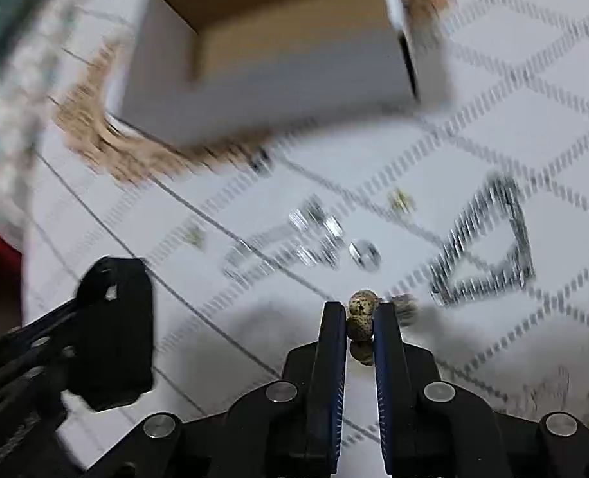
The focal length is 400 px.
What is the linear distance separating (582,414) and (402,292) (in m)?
0.13

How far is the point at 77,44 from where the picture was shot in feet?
1.29

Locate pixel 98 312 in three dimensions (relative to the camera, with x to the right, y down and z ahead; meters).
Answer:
(-0.089, 0.034, 0.161)

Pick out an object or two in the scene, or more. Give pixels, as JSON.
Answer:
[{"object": "ring", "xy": [364, 256]}, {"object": "dark chain", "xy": [483, 245]}, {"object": "speckled bead bracelet", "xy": [361, 313]}]

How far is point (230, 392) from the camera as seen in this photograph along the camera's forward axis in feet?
0.78

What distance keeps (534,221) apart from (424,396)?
15.7 centimetres

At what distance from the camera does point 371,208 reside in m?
0.22

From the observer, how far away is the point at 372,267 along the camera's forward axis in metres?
0.22

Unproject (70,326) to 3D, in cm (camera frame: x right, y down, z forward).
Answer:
(-9.8, 3.8, 14.9)

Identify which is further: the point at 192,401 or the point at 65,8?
the point at 65,8

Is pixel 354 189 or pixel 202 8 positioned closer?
pixel 354 189

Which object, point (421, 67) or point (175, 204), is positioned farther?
point (175, 204)

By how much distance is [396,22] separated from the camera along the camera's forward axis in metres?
0.16

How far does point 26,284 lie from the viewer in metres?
0.35

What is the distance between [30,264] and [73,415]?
15.8 centimetres

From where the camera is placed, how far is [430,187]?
0.21 metres

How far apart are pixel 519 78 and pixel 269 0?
196 mm

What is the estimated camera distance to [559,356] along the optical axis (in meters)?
0.17
